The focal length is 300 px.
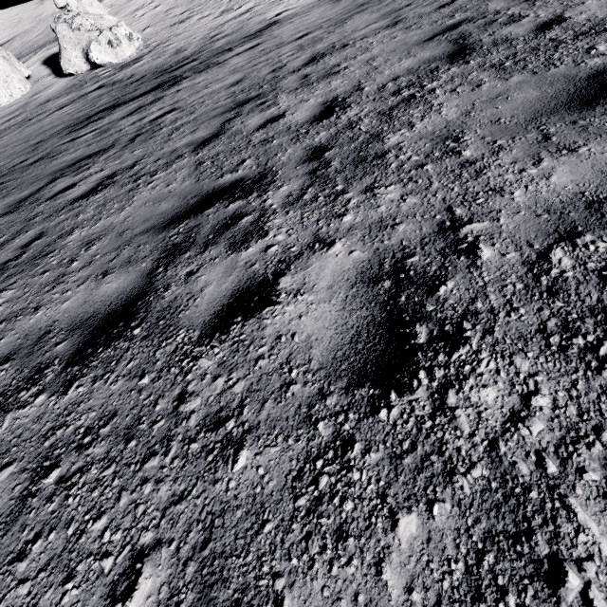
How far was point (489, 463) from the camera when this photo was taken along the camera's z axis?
114 centimetres

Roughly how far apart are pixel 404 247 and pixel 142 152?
610 cm

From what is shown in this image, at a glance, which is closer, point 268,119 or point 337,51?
point 268,119

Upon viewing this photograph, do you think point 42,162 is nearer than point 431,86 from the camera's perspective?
No

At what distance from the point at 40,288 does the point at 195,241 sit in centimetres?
180

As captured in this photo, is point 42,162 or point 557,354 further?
point 42,162

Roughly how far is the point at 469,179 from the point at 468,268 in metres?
1.02

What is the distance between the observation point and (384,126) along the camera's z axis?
351 cm

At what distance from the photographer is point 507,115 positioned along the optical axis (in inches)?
113

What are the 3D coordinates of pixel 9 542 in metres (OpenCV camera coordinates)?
(-1.40, 1.13, 1.44)

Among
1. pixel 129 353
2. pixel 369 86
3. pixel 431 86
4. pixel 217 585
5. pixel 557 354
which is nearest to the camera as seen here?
pixel 217 585

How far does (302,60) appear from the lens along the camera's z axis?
7605 mm

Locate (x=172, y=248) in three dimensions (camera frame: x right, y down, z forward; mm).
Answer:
(-1285, -533, 2969)

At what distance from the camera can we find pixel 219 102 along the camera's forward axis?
706cm

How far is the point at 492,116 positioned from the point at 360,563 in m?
3.71

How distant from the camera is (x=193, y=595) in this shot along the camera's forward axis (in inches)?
44.0

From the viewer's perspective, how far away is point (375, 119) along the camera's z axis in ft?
12.3

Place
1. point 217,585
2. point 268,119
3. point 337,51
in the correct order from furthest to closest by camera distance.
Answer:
point 337,51, point 268,119, point 217,585

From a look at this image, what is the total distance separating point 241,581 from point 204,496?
1.16ft

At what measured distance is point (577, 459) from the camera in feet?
3.53

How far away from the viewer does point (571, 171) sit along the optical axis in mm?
2104

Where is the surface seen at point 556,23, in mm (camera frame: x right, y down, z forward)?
(3471, -3849, 4168)

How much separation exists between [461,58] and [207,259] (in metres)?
4.72
